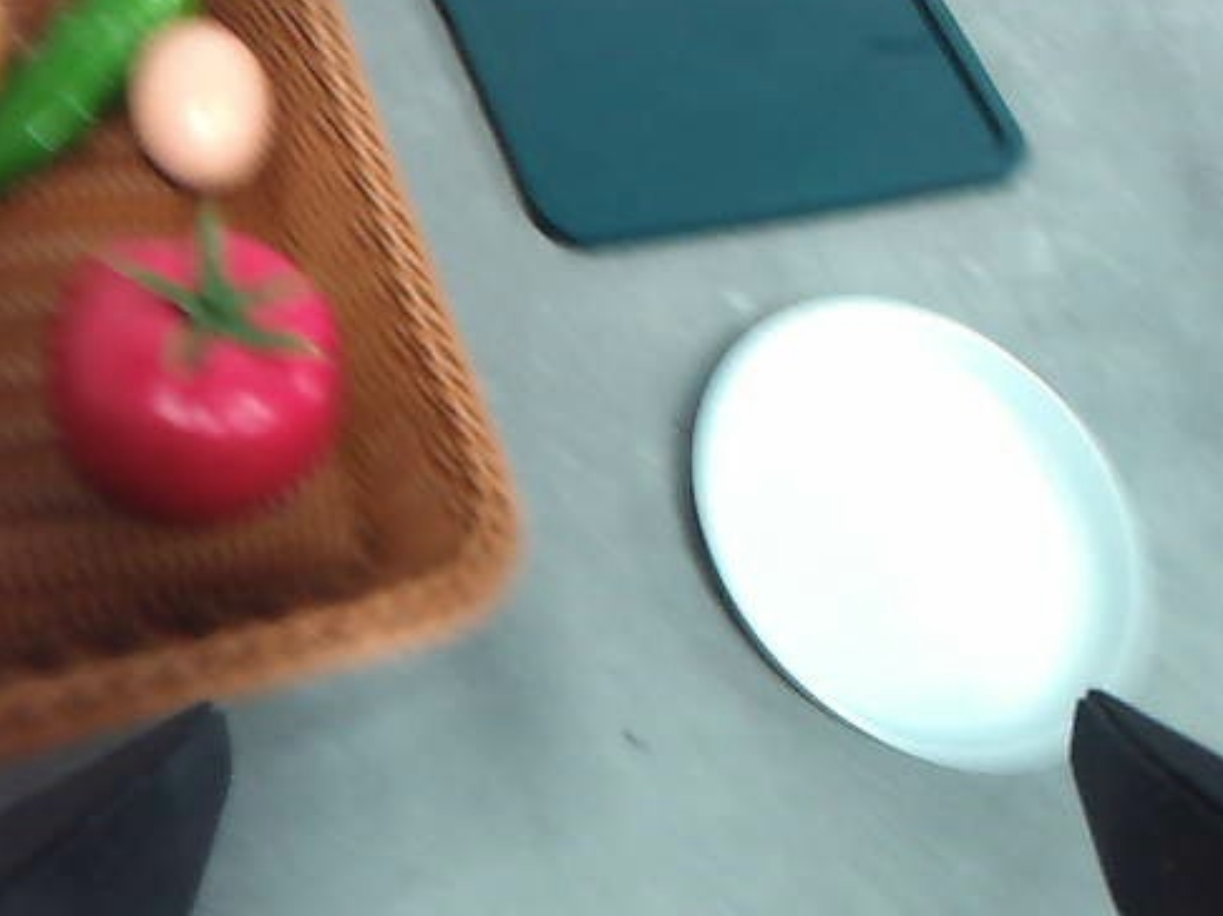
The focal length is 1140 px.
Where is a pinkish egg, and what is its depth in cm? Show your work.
Pixel: (205, 101)
Opposite edges: (149, 154), (258, 61)
Size in pixels = sqrt((258 - 149)^2 + (154 - 61)^2) = 143 px
Physical size ≈ 4.8 cm
Depth = focal length * physical size / size in pixels = 1140 * 4.8 / 143 = 38.3 cm
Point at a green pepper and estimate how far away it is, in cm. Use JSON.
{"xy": [36, 89], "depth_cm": 37.2}
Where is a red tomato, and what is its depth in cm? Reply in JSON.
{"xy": [197, 371], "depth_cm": 30.2}
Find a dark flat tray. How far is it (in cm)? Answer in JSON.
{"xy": [718, 76], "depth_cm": 53.2}
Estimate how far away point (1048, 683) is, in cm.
43.5
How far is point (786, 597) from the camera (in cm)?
41.6
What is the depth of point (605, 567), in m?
0.404
